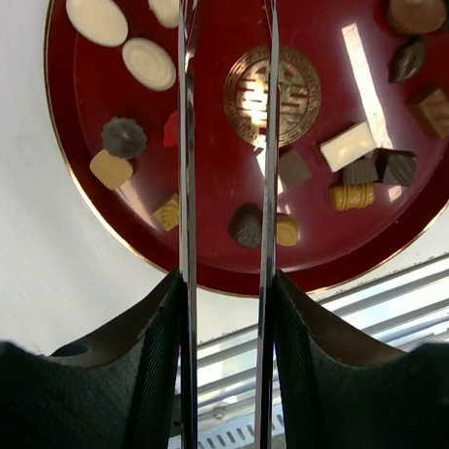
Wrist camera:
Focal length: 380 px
Q1. To centre the red plate at (341, 39) in view, should the wrist camera pan right or left?
(A) right (B) left
A1. A

Q2. If the robot grabbed at the view's centre and missed the red plate at (341, 39), on which side of the red plate at (341, 39) did that attempt land, left or right?
(A) right (B) left
A2. B

